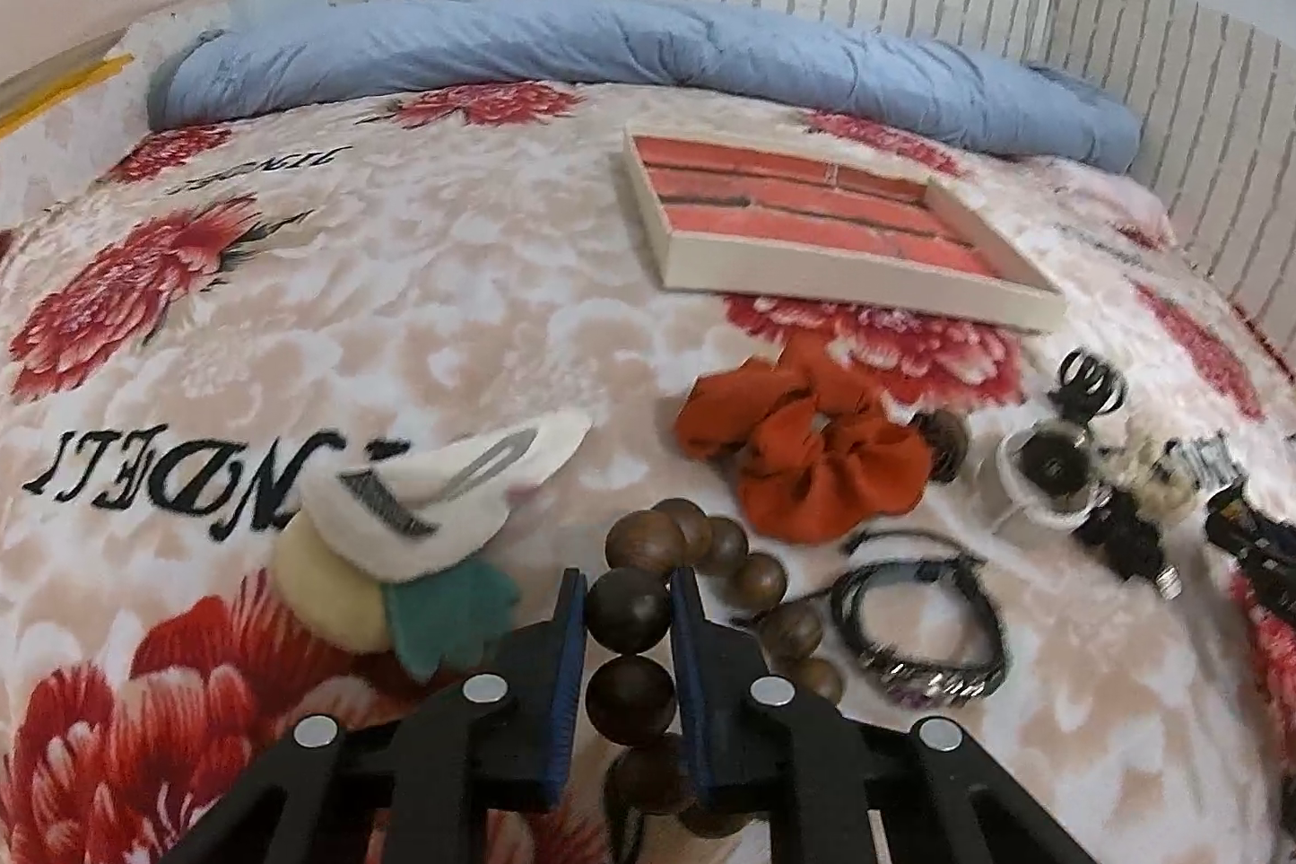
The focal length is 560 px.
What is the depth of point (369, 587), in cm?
13.3
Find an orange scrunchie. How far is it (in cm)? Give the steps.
Pixel: (804, 483)
Endpoints: (730, 372), (871, 516)
Span in the image = sqrt((871 - 730)^2 + (516 - 372)^2) = 202 px
True span ≈ 7.3 cm
Distance = focal length * true span / span in the image = 560 * 7.3 / 202 = 20.2 cm
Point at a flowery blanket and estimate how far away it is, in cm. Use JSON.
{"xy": [260, 297], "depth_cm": 27.2}
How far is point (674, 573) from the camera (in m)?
0.121
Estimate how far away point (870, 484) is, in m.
0.187
